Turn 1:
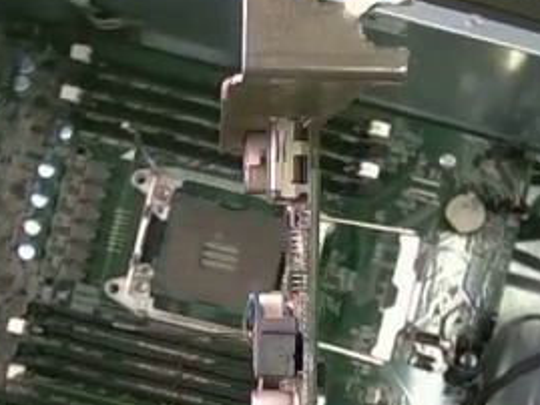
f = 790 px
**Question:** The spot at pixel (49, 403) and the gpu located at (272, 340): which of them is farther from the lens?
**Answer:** the spot at pixel (49, 403)

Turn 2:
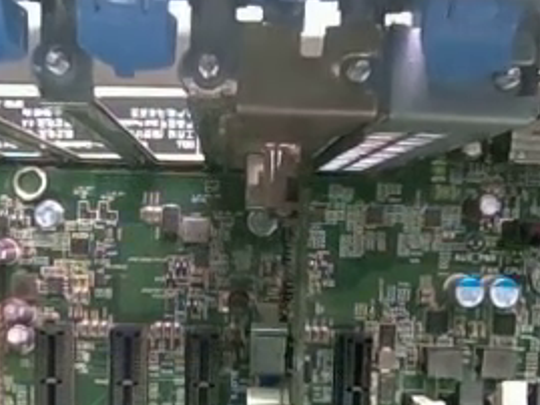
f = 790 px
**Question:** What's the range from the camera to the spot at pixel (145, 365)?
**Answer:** around 21.4cm

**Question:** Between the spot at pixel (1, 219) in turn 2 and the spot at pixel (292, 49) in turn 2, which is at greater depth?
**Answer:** the spot at pixel (1, 219) in turn 2

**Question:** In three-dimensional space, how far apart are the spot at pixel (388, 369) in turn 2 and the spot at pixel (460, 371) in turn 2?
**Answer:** around 2.0cm

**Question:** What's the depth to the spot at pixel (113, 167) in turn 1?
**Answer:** around 39.3cm

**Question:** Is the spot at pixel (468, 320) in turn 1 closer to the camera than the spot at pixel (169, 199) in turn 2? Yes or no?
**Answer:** no

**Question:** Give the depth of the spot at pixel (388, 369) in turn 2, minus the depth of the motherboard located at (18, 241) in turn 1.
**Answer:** -16.9cm

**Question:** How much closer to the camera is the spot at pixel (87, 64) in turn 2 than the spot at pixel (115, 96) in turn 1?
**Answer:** 28.7cm

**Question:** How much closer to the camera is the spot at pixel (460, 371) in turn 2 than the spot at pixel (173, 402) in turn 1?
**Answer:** 16.5cm

